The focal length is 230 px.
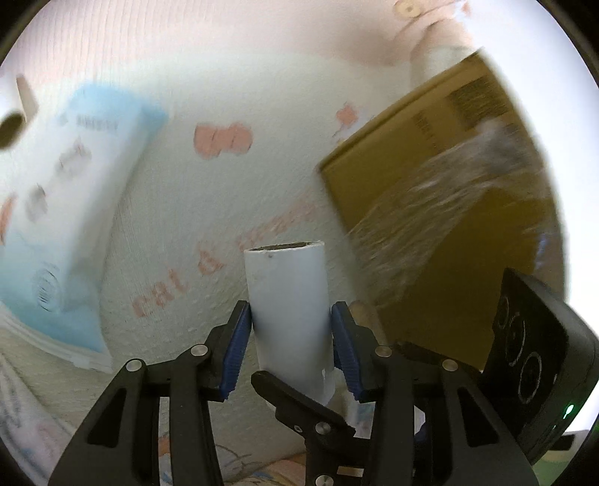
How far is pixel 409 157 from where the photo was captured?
14.9 cm

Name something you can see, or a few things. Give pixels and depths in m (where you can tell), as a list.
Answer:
- white paper tube (287, 310): 0.108 m
- white textured cloth (180, 231): 0.152 m
- brown cardboard box (441, 180): 0.133 m
- blue-and-white pack (56, 209)

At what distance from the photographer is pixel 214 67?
18.4 cm

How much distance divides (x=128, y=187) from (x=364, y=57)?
46.3 centimetres

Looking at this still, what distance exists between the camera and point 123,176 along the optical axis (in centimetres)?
13.1

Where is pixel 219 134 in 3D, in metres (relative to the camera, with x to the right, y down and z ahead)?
(-0.071, -0.105, 0.180)

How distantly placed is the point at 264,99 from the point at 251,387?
0.282 meters

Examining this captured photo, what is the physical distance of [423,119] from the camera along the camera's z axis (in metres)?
0.128

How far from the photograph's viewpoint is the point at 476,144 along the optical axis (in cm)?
10.2

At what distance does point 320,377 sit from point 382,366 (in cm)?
5.9

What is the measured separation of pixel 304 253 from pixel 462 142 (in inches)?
5.01

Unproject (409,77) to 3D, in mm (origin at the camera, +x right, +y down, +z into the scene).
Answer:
(238, -371, 344)

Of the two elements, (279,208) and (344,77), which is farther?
(344,77)

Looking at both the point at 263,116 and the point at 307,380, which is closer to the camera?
the point at 307,380

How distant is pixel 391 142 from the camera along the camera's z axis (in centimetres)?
15.8

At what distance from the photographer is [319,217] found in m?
0.221

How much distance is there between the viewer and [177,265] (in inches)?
5.82

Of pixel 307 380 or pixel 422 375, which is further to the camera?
pixel 307 380
